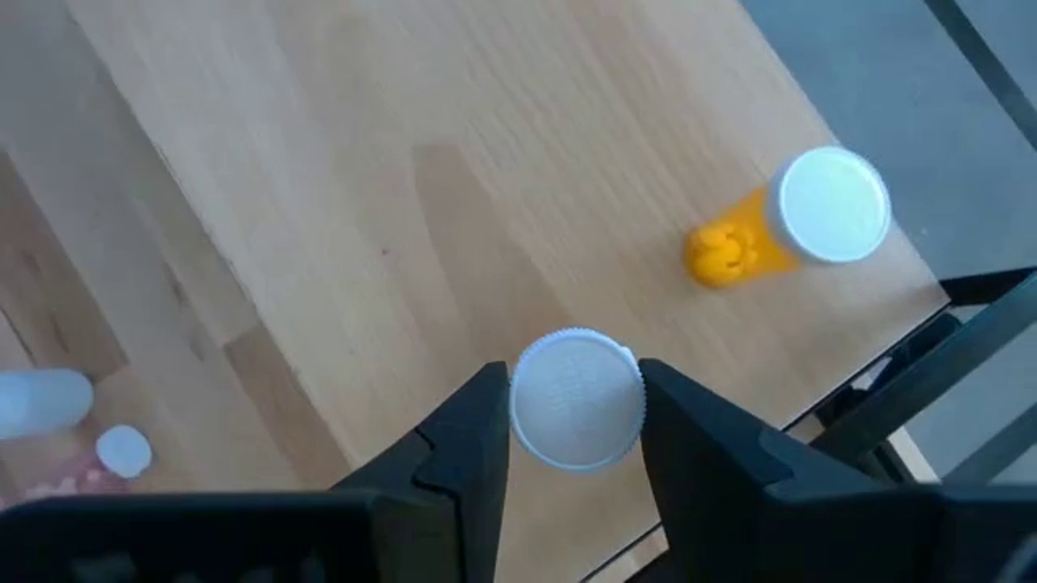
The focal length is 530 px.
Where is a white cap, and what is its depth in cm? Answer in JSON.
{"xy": [577, 382], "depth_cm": 9.8}
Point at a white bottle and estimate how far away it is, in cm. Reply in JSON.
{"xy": [44, 395], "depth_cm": 26.1}
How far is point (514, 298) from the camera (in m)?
0.17
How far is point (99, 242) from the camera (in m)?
0.30
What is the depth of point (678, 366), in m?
0.17
